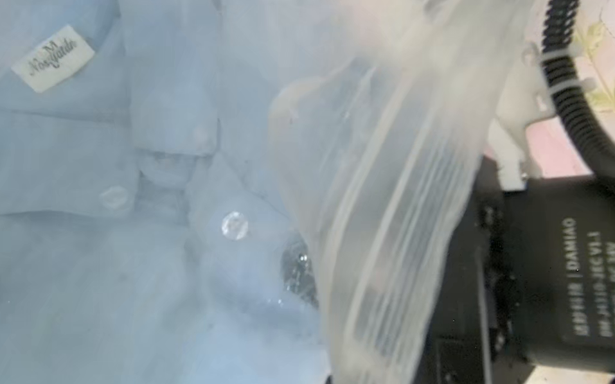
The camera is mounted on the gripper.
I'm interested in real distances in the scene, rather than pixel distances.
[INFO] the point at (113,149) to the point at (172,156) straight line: 3 cm.
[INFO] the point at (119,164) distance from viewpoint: 22 cm.
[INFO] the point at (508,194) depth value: 13 cm.
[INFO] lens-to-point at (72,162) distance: 22 cm.
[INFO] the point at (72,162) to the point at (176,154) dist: 5 cm.
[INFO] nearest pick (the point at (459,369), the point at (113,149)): The point at (459,369).
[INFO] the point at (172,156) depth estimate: 22 cm.
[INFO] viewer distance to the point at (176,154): 22 cm.
